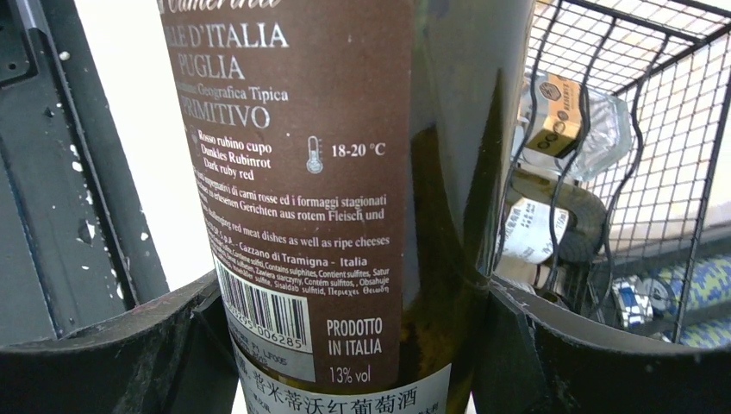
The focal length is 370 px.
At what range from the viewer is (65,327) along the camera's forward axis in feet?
1.10

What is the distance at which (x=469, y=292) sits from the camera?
8.1 cm

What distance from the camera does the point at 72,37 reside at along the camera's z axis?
37.0 cm

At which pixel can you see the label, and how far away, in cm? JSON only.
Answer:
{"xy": [302, 172], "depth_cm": 5.6}

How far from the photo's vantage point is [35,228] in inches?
13.42

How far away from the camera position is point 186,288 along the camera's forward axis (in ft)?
0.34

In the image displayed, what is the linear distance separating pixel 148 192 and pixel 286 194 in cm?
35.5

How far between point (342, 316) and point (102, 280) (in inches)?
14.47

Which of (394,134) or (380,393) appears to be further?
(380,393)

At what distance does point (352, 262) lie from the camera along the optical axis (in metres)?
0.06

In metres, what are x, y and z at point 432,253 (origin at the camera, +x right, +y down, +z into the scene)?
(0.012, 0.008, 0.068)

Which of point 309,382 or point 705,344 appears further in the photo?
point 705,344

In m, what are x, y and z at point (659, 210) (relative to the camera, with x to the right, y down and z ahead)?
(0.299, 0.000, 0.376)

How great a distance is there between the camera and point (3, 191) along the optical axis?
34.0 centimetres

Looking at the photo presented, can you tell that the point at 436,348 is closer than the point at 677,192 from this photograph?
Yes

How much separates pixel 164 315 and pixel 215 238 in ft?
0.09

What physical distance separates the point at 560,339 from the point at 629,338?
0.01m

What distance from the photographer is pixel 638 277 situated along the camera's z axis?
1.031 ft
